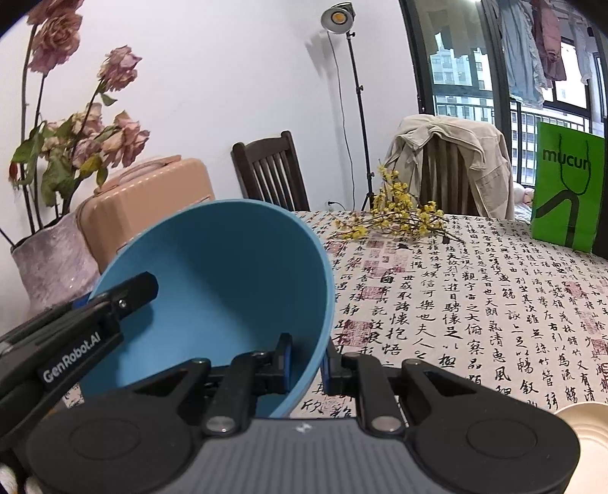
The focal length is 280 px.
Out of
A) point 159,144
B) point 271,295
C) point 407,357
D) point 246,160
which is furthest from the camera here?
point 246,160

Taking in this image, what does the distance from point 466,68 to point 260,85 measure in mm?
1600

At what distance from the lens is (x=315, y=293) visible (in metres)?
0.13

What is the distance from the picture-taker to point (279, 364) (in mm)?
97

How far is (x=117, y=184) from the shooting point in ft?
1.44

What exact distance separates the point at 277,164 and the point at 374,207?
61.2 centimetres

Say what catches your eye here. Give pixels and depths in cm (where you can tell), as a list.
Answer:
- cream plate (585, 414)
- bowl (228, 281): 18.0 cm
- calligraphy-print cloth (475, 296): 39.6 cm
- green bag (567, 189)

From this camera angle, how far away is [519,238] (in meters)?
0.53

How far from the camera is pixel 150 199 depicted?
484mm

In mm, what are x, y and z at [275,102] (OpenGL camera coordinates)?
(-139, 811, -1155)

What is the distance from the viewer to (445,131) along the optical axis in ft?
3.46

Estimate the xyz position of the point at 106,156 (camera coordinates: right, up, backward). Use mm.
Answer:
(-290, 173, -312)

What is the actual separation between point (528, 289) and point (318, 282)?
0.46 metres

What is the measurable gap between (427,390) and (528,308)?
420mm

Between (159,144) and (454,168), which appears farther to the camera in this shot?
(454,168)

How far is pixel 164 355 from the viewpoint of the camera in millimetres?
164

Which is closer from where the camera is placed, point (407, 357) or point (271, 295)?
point (271, 295)

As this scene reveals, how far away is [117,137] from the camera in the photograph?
29.7cm
